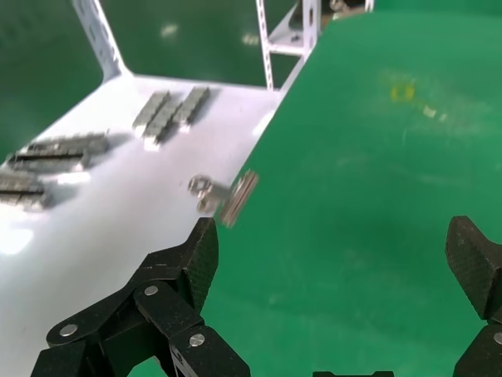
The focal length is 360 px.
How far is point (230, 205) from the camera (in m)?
0.365
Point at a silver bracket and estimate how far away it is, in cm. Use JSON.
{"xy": [215, 195], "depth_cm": 37.1}
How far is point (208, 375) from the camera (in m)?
0.077
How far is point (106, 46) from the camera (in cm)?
74.9
